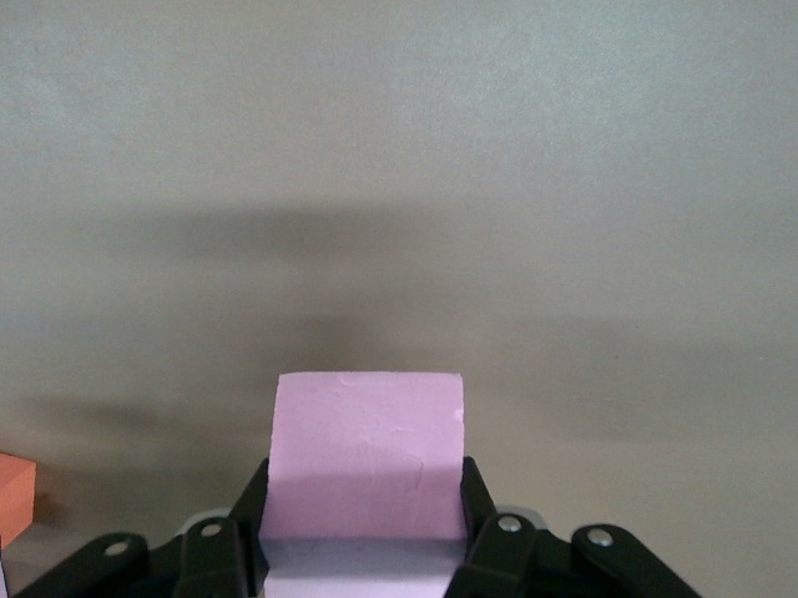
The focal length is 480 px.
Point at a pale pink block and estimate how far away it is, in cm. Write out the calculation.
Position in the image: (367, 455)
Edge pixels: (271, 455), (461, 455)
Size in the image = 461 - 271 = 190 px
Physical size ≈ 5.5 cm
Distance from the camera = focal length * physical size / size in the image = 480 * 5.5 / 190 = 13.9 cm
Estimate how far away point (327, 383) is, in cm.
15.2
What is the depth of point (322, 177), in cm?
27.6
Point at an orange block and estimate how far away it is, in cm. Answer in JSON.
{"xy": [23, 479], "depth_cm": 34.6}
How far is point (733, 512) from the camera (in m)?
0.322
